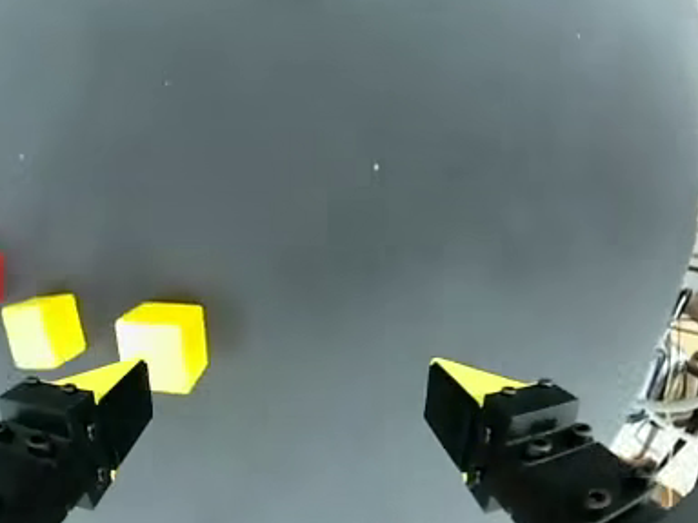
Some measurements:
Prompt: What's the depth to the point at (313, 324)?
Response: 17.0 cm

Prompt: What distance is the point at (457, 138) from the camera at?
Response: 16.4 cm

Prompt: The point at (271, 128) — depth?
Response: 15.6 cm

Prompt: Find the distance between the point at (498, 60) and the camera.
Response: 16.0 cm

Prompt: Where along the depth axis is the point at (520, 104), counting from the camera?
Response: 16.4 cm

Prompt: I want to know how far the point at (89, 516) is from the camera.
Response: 17.6 cm

Prompt: Give me the depth of the point at (233, 291).
Response: 16.5 cm

